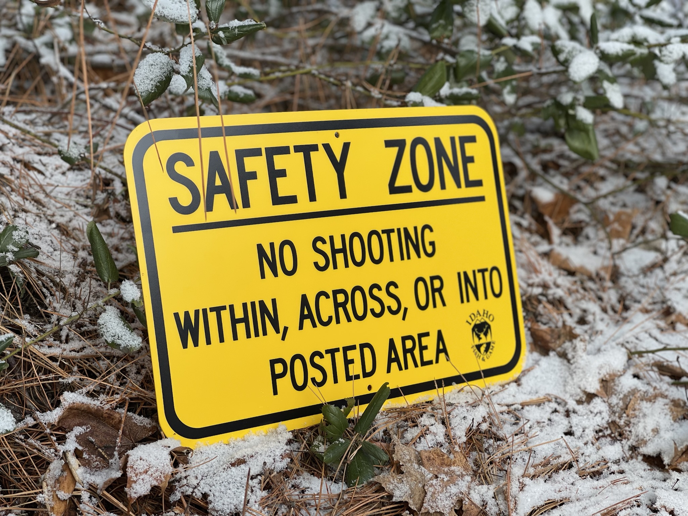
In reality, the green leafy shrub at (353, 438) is 9.1 cm wide.
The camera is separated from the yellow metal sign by 67.5 cm.
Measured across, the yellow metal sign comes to 42.9 cm.
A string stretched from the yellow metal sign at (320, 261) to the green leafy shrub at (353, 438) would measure 20.1 cm.
